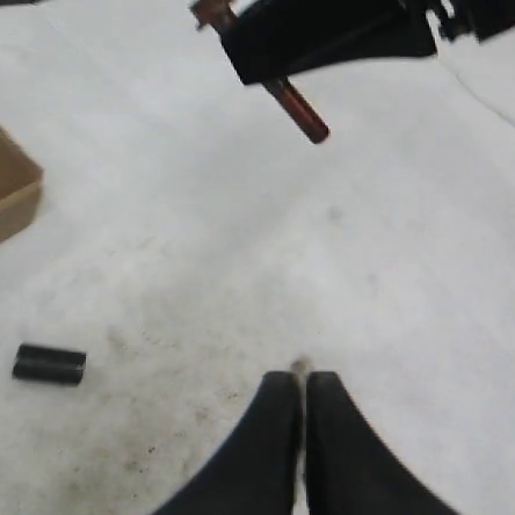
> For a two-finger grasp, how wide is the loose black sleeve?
1.8 cm
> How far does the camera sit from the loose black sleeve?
30.0 cm
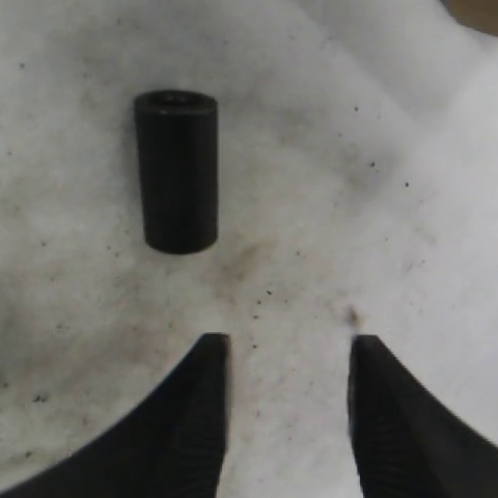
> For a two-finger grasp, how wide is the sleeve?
1.7 cm
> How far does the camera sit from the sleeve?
11.1 cm
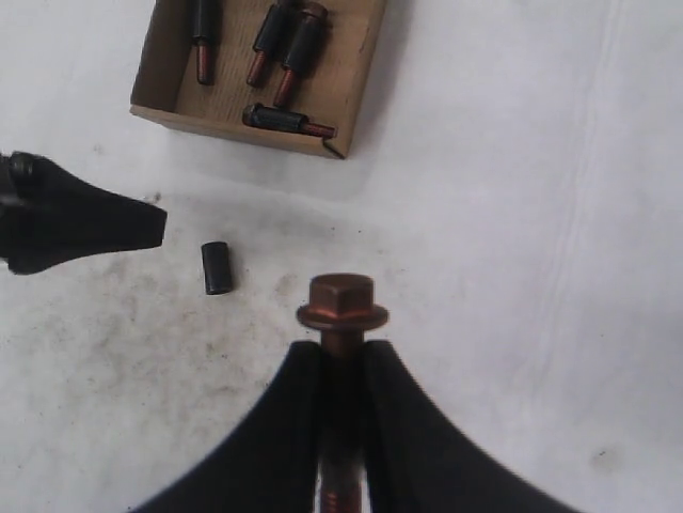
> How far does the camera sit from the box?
37.9 cm
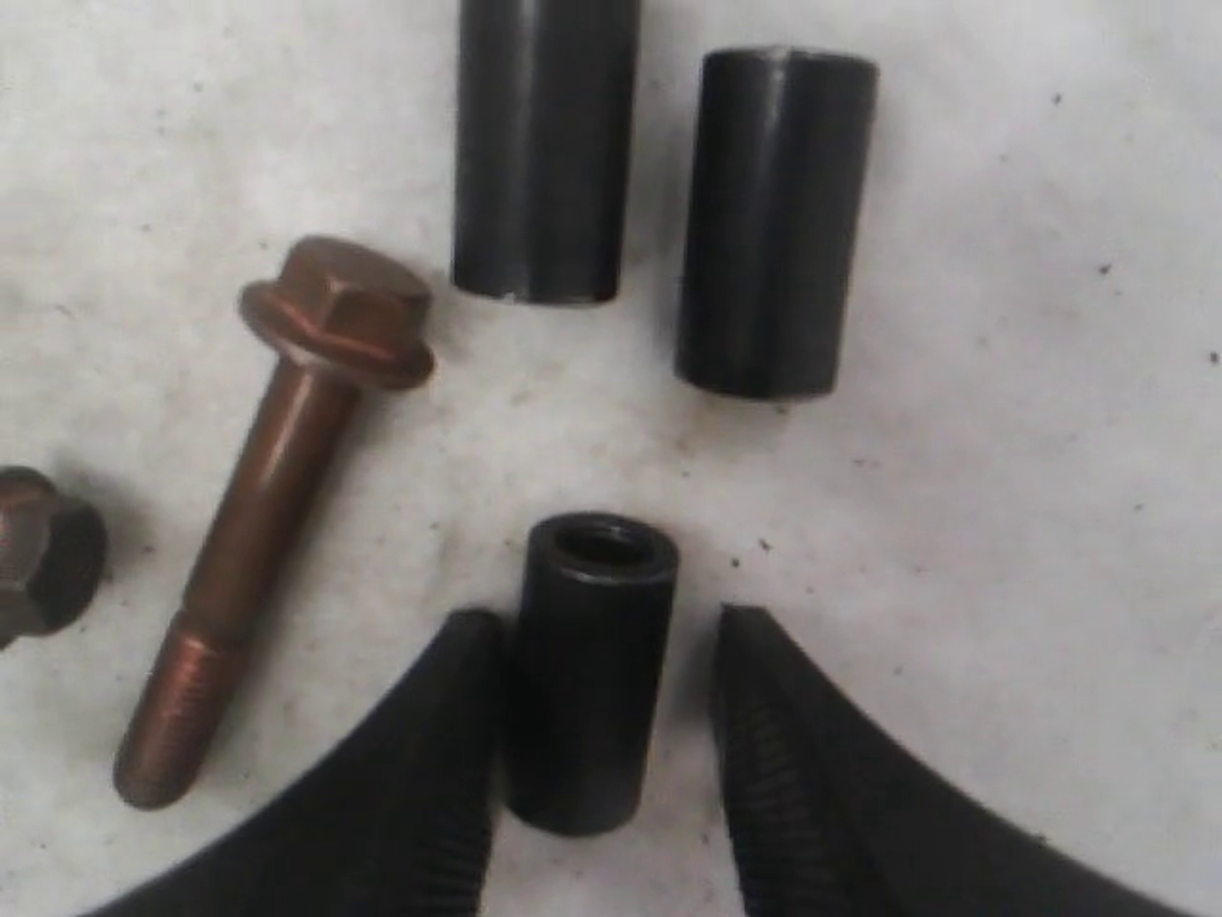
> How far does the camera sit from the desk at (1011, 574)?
12.3 cm
